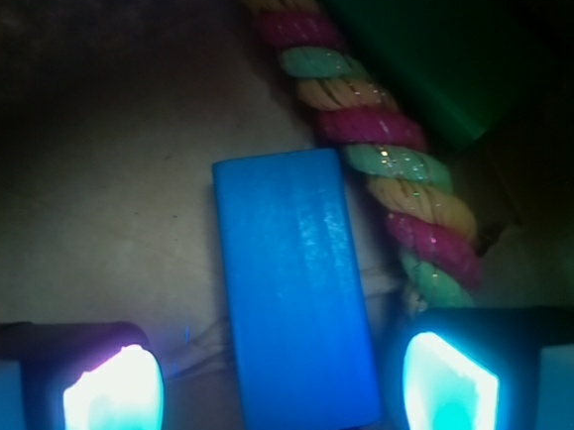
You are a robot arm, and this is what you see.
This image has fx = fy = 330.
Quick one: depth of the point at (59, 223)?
Approximately 84 mm.

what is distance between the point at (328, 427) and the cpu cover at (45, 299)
I can't find the cpu cover in this picture.

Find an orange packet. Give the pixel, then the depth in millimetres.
I don't see an orange packet.

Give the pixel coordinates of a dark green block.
(430, 55)

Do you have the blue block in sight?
Yes

